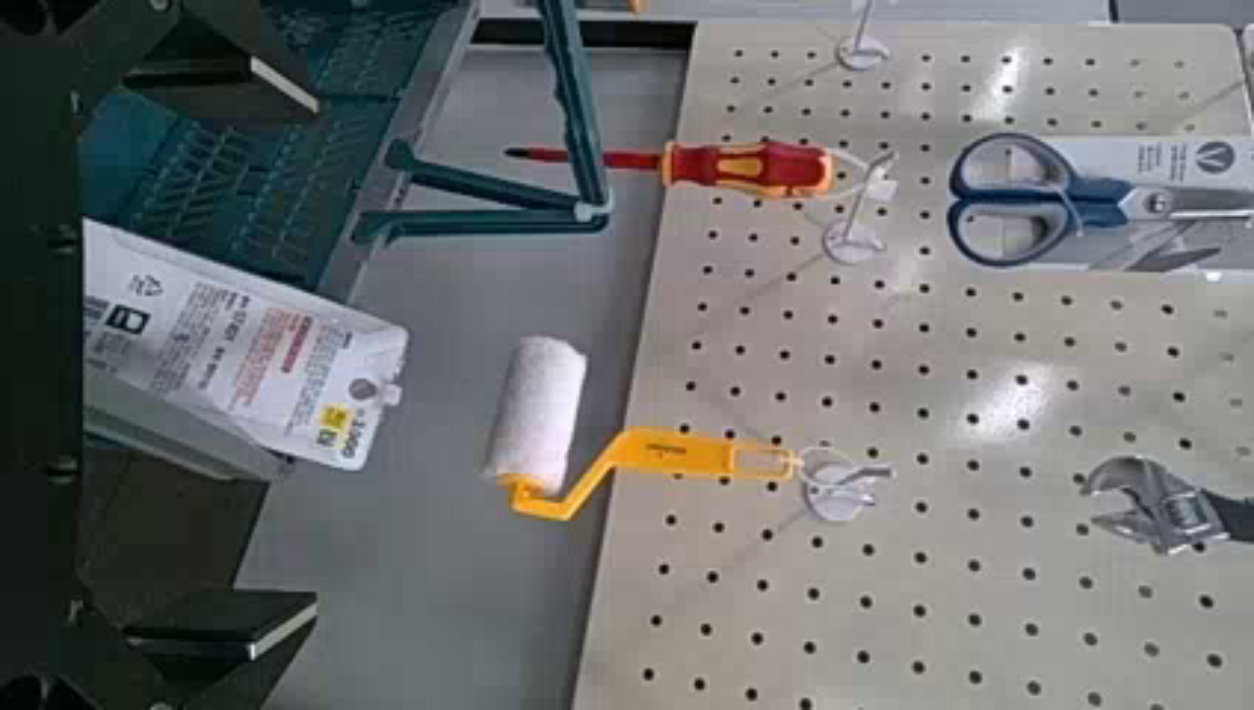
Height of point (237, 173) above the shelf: 18.3 centimetres
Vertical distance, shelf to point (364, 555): 0.0 centimetres
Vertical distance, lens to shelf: 42.7 centimetres
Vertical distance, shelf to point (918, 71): 2.6 centimetres
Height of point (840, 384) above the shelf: 2.7 centimetres
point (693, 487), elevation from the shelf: 2.8 centimetres
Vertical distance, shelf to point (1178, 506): 11.3 centimetres
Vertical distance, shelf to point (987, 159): 11.4 centimetres
